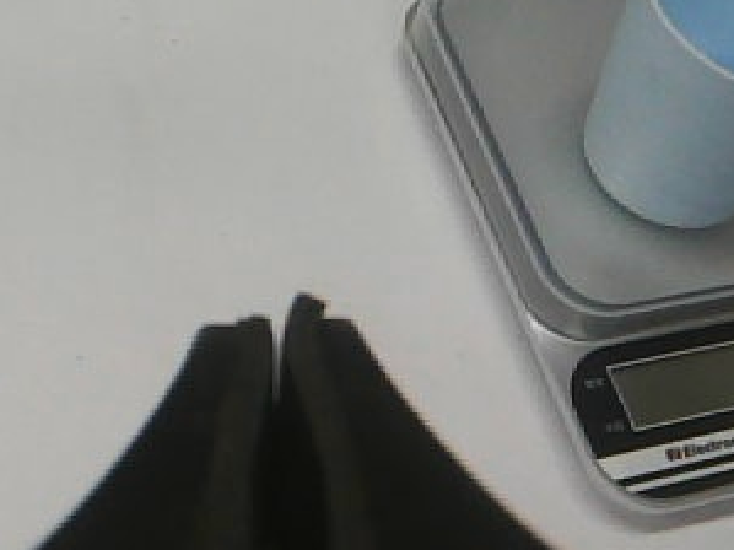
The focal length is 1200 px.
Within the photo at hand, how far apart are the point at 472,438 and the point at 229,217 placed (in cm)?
10.8

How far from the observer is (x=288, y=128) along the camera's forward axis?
1.427 ft

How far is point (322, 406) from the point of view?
4.01 inches

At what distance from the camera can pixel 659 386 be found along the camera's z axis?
1.257ft

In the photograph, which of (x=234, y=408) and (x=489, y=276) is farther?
(x=489, y=276)

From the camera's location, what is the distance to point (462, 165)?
1.368 ft

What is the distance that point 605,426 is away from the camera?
373 mm

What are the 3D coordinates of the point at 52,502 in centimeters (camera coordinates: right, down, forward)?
(-9.0, 6.5, 35.0)

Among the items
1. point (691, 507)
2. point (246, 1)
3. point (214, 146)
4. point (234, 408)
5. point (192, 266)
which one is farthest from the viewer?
point (246, 1)

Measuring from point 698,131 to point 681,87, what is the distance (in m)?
0.02

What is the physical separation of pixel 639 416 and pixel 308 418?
0.956ft

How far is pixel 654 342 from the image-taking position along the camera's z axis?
39.0 cm

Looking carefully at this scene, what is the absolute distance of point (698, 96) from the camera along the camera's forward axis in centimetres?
32.9

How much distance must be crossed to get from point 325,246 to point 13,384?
112 millimetres

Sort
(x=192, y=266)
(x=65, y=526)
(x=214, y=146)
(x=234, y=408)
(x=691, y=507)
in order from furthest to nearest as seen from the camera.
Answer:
(x=214, y=146)
(x=192, y=266)
(x=691, y=507)
(x=234, y=408)
(x=65, y=526)

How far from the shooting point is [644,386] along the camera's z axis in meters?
0.38

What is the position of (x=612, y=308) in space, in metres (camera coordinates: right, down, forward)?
(0.074, 0.009, 0.376)

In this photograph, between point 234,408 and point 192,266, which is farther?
point 192,266

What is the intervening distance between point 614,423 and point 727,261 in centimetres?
6.5

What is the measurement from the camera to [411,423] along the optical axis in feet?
0.33

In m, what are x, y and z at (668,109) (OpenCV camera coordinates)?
(0.084, -0.047, 0.341)

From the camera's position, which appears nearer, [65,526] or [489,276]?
[65,526]

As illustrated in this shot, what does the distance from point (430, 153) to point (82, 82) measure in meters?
0.13
